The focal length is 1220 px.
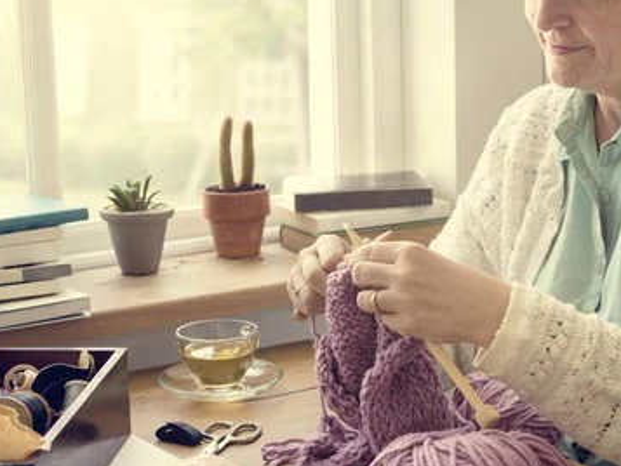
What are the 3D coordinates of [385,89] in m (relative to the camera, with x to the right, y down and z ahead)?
(0.13, -0.25, 2.11)

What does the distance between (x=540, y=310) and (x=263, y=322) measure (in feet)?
2.62

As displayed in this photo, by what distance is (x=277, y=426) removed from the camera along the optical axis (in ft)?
4.59

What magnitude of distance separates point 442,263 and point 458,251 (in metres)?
0.45

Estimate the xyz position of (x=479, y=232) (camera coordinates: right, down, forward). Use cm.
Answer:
(22, 0, 159)

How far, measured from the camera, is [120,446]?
133 centimetres

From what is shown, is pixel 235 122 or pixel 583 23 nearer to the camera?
pixel 583 23

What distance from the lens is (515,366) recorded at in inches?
44.3

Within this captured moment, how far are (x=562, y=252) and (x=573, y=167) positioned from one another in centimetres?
10

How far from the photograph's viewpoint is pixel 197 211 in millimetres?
2049

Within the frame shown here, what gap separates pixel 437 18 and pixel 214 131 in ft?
1.37

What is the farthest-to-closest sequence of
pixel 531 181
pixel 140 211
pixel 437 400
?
1. pixel 140 211
2. pixel 531 181
3. pixel 437 400

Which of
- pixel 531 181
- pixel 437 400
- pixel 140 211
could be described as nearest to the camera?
pixel 437 400

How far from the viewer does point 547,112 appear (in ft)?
5.12

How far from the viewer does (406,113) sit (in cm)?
213

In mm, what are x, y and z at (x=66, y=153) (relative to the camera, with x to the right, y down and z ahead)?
(-387, -126, 1942)

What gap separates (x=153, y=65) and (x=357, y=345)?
88 centimetres

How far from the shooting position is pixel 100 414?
126 cm

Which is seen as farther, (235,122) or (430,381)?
(235,122)

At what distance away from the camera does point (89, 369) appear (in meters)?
1.32

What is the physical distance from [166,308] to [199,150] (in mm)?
406

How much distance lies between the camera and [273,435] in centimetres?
137
